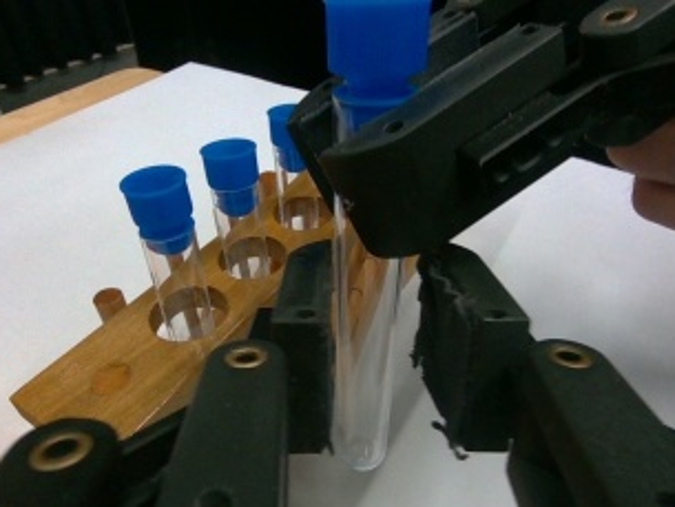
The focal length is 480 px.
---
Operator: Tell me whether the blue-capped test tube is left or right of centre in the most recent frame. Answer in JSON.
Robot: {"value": "left"}
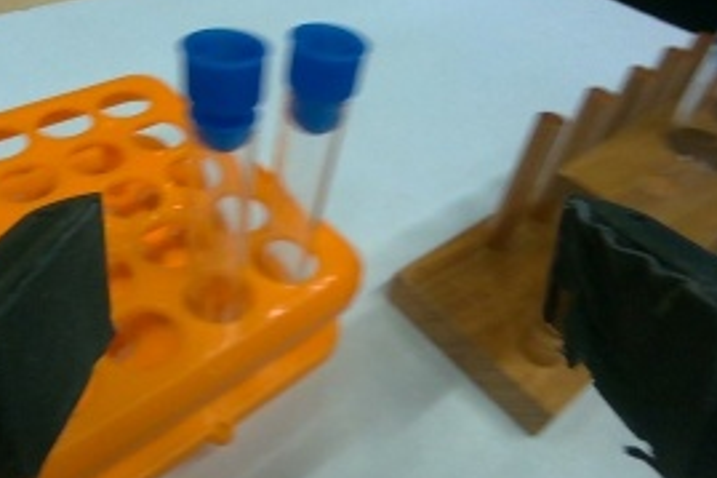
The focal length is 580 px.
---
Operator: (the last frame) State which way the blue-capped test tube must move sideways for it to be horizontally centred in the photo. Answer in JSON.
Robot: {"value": "right"}
